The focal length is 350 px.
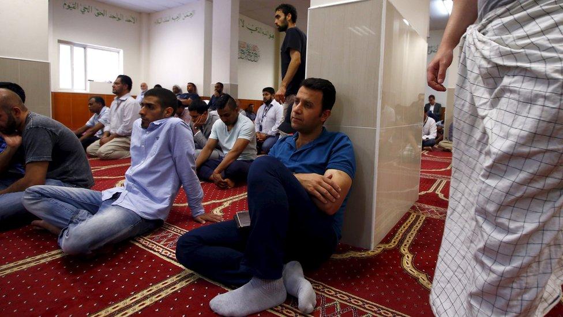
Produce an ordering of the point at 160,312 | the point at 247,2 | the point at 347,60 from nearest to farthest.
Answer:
the point at 160,312, the point at 347,60, the point at 247,2

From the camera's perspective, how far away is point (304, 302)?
1.22 metres

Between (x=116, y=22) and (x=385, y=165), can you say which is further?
(x=116, y=22)

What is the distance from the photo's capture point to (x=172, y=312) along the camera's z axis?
1229mm

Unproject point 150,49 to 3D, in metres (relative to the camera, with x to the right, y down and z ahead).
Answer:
(-3.52, -2.93, 9.50)

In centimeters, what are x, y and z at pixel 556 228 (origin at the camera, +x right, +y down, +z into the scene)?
(55, 14, 71)

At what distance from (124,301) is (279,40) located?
423 inches

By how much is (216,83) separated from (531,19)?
24.3 feet

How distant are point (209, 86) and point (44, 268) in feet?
23.6

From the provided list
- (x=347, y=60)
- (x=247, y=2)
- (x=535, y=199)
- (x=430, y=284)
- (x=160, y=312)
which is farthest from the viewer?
(x=247, y=2)

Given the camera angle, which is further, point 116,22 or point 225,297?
point 116,22

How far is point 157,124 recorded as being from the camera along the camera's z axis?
1948 millimetres

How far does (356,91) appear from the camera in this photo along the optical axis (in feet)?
5.93

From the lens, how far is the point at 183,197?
2.78m

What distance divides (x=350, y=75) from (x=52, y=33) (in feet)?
27.2

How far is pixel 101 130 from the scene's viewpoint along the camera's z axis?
5324 millimetres

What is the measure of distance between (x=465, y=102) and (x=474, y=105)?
0.04 meters

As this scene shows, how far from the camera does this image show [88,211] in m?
1.90

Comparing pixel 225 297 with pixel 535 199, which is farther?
pixel 225 297

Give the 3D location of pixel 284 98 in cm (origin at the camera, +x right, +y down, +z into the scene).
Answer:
(2, -40, 234)

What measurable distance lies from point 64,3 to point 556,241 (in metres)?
9.57

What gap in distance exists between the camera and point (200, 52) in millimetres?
8289

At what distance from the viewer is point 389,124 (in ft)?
6.26
